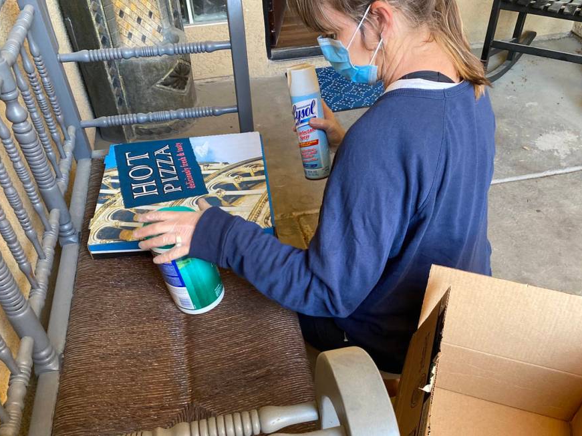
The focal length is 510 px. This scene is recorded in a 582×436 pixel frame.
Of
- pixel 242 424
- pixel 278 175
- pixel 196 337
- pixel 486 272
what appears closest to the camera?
pixel 242 424

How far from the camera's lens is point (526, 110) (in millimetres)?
2577

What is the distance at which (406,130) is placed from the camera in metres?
0.74

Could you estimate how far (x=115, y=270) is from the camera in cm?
102

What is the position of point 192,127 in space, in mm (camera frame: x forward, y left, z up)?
(2464, 477, 439)

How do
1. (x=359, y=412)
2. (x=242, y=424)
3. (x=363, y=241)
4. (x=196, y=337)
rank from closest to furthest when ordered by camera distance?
(x=359, y=412), (x=242, y=424), (x=363, y=241), (x=196, y=337)

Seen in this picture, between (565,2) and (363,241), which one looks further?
(565,2)

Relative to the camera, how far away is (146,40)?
2045 millimetres

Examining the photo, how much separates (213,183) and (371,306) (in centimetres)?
44

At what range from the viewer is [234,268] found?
839mm

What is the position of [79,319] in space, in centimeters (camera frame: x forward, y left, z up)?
(93, 39, -19)

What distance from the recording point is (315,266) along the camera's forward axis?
0.79 m

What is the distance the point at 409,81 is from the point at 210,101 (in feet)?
6.86

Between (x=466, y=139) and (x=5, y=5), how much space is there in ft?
3.41

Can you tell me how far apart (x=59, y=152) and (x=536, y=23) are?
10.4 feet

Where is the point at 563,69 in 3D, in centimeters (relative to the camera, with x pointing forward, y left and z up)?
(292, -158, 86)

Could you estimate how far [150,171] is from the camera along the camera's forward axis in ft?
3.83

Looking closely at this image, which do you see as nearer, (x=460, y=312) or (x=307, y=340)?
(x=460, y=312)

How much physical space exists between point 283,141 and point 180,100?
0.51 m

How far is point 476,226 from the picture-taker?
0.93 m

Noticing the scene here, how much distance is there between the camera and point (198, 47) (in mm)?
1226

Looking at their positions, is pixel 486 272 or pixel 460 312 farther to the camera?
pixel 486 272

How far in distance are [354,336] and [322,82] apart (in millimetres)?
2052
